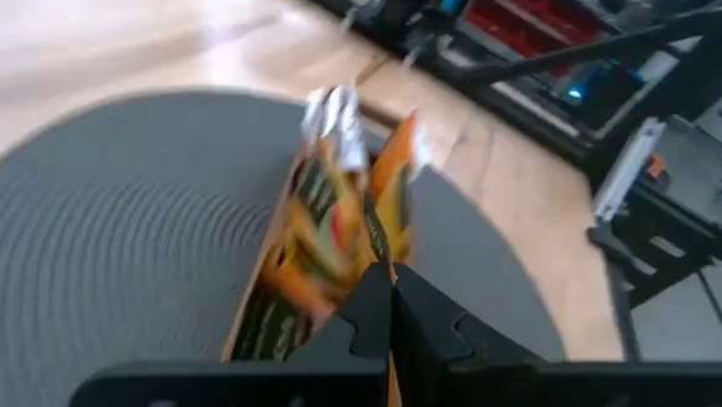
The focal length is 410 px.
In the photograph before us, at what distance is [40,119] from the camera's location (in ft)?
0.773

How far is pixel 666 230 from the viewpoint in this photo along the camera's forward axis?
1.936 ft

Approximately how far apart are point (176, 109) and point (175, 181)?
75mm

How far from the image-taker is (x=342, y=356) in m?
0.060

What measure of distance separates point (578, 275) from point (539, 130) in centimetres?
28.3

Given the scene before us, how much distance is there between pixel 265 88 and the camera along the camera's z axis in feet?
1.228

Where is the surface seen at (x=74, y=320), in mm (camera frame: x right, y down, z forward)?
(-121, 50, 166)

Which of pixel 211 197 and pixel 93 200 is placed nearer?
pixel 93 200

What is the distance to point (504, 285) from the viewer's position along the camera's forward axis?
31.9 centimetres

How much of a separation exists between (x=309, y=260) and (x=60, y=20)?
0.308 metres

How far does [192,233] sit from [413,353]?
0.182 m

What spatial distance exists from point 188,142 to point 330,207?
139 mm

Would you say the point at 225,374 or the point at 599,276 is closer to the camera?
the point at 225,374

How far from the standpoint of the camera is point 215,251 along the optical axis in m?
0.223

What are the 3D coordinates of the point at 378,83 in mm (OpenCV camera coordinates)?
(21, -147, 503)

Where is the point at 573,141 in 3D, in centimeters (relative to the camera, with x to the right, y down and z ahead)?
(32.1, -9.4, 62.3)

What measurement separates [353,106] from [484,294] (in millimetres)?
166

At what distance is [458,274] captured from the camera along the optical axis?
304 millimetres

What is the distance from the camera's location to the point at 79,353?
6.26 inches

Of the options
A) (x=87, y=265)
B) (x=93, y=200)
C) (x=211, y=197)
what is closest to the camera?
(x=87, y=265)

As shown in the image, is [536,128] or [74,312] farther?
[536,128]

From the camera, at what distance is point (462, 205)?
1.236 ft

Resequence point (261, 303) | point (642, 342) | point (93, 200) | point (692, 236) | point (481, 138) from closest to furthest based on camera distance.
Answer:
point (261, 303) < point (93, 200) < point (642, 342) < point (481, 138) < point (692, 236)
